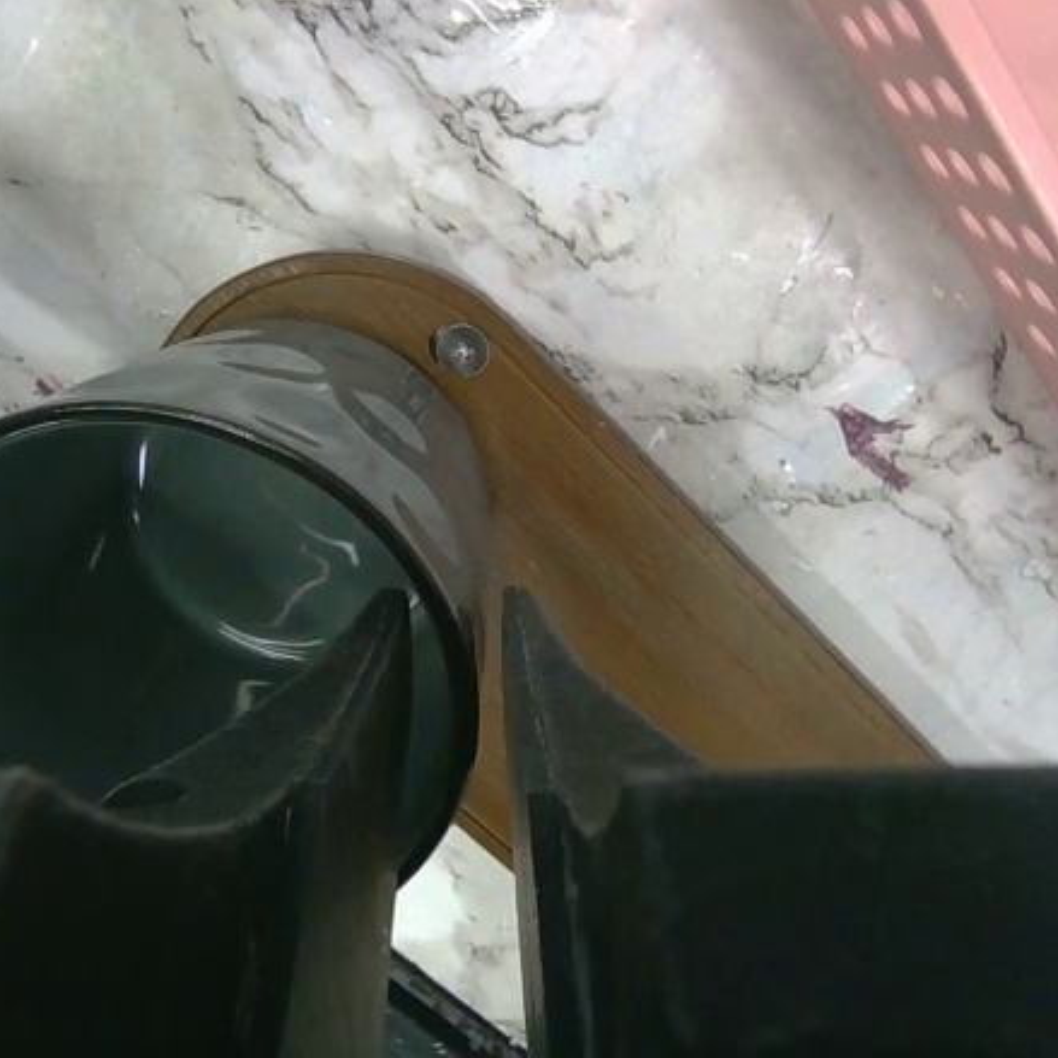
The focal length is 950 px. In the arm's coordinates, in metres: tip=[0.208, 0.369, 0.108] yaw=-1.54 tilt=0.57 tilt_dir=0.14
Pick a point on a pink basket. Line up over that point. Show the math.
Pink basket: at (1051, 51)
Where the gripper would land: (481, 517)
Gap right in the picture: about 0.118 m
Gap up in the picture: about 0.089 m
Picture right, in the arm's axes = (cos(yaw), sin(yaw)) = (cos(-1.54), sin(-1.54)) = (0.031, -1.000)
Picture up, in the arm's axes = (-sin(yaw), cos(yaw)) = (1.000, 0.031)
Move = gap right * picture right + gap up * picture up = 0.118 * (0.031, -1.000) + 0.089 * (1.000, 0.031) = (0.093, -0.115) m
New position = tip + move = (0.208, 0.369) + (0.093, -0.115) = (0.301, 0.254) m
Length of the move = sqrt(0.093^2 + (-0.115)^2) = 0.148 m
Lined up before the move (within 0.02 m)? 0.148 >= 0.02, so no
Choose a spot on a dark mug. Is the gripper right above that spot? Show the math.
Dark mug: at (87, 577)
Where the gripper would land: (481, 517)
Gap right in the picture: about -0.075 m
Gap up in the picture: about -0.007 m
Picture right, in the arm's axes = (cos(yaw), sin(yaw)) = (cos(-1.54), sin(-1.54)) = (0.031, -1.000)
Picture up, in the arm's axes = (-sin(yaw), cos(yaw)) = (1.000, 0.031)
Move = gap right * picture right + gap up * picture up = -0.075 * (0.031, -1.000) + (-0.007) * (1.000, 0.031) = (-0.009, 0.075) m
New position = tip + move = (0.208, 0.369) + (-0.009, 0.075) = (0.199, 0.444) m
Length of the move = sqrt((-0.009)^2 + 0.075^2) = 0.076 m
Lined up (within 0.02 m)? 0.076 >= 0.02, so no
